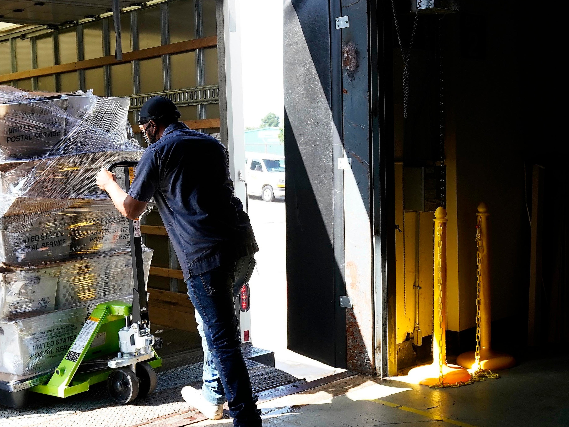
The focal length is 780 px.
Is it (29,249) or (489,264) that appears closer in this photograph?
(29,249)

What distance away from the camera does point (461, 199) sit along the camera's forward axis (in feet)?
21.1

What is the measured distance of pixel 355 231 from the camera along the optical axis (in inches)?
240

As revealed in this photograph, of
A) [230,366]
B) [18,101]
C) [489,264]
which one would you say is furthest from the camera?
[489,264]

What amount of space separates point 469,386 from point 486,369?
0.37m

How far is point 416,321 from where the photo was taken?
6.35 meters

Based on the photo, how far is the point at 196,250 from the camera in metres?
4.67

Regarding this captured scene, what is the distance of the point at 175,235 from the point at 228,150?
1892 millimetres

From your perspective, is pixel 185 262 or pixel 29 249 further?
pixel 29 249

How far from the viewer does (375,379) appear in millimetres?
6093

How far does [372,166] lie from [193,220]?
1821 mm

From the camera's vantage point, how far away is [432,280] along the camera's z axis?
646 cm

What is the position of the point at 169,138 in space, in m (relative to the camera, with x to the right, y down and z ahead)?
(-0.69, -0.45, 4.68)

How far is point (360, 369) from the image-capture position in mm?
6225

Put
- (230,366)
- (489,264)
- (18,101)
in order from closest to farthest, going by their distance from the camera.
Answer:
(230,366) → (18,101) → (489,264)

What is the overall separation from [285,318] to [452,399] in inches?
153

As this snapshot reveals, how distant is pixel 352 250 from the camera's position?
6.15 m

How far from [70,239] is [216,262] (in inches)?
70.3

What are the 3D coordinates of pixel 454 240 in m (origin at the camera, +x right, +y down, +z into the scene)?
(1.39, 0.22, 6.42)

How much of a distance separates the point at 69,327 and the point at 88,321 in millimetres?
254

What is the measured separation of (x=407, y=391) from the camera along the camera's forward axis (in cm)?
577

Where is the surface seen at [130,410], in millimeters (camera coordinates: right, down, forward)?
(-1078, 1377, 5468)

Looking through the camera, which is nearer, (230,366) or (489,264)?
(230,366)
